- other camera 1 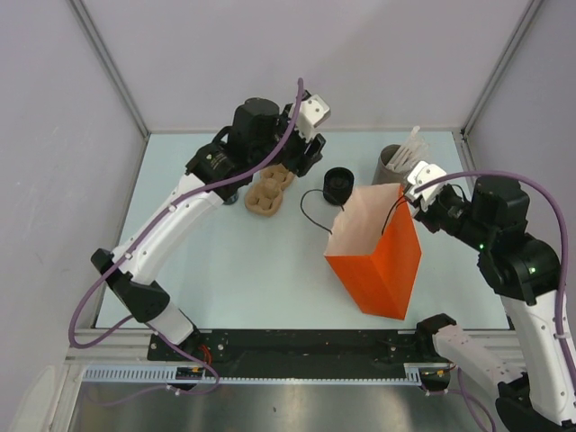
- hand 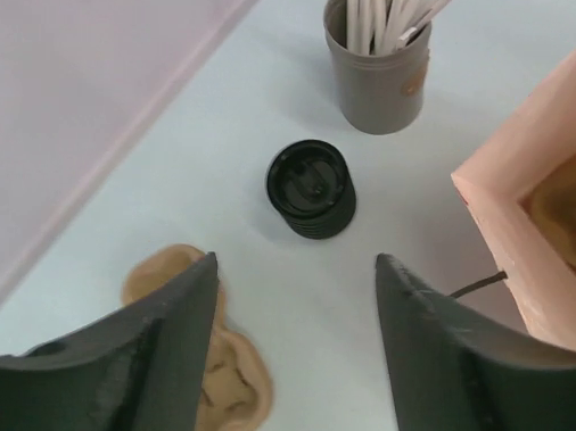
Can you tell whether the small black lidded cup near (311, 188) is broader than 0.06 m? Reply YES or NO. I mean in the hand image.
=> YES.
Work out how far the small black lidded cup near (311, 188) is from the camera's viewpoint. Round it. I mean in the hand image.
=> 0.48 m.
